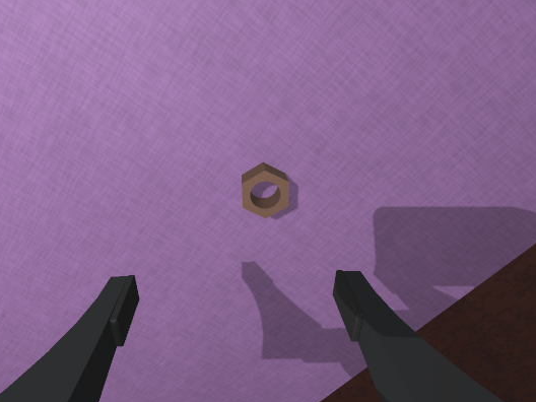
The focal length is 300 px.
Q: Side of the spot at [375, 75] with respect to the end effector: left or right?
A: right
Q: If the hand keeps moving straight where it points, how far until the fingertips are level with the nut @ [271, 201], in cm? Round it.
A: about 7 cm
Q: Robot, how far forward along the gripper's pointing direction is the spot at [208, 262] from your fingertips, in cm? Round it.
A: about 8 cm
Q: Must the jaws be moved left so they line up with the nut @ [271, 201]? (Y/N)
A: N
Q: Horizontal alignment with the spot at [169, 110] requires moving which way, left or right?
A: left
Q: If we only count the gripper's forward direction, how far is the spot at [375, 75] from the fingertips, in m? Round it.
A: about 0.08 m
